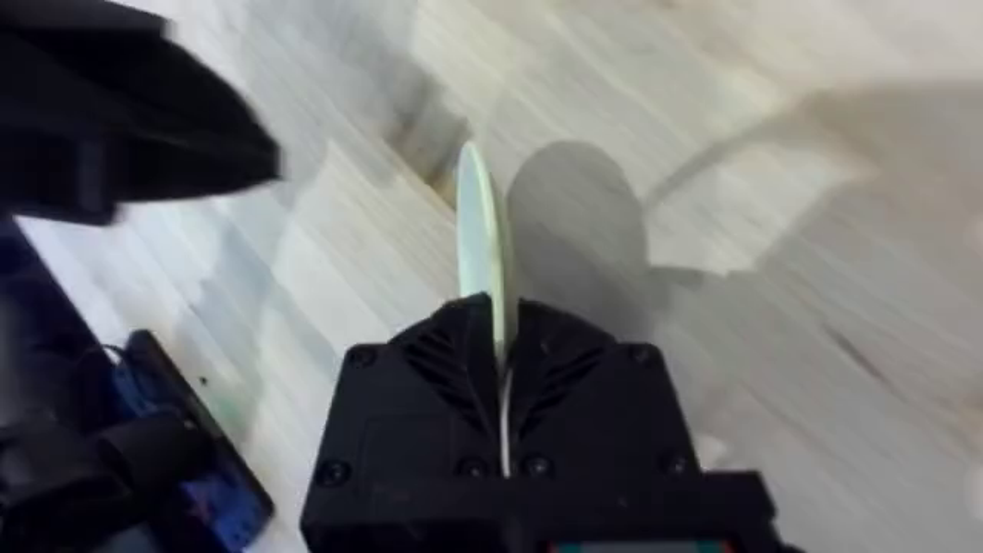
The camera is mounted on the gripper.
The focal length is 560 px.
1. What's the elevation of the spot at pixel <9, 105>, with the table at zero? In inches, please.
7.6
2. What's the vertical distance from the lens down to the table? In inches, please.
10.6
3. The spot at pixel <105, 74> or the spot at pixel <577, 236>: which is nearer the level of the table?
spot at pixel <577, 236>
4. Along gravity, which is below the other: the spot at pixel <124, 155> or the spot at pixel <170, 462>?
spot at pixel <170, 462>
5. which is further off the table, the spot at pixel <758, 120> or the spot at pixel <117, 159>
spot at pixel <117, 159>
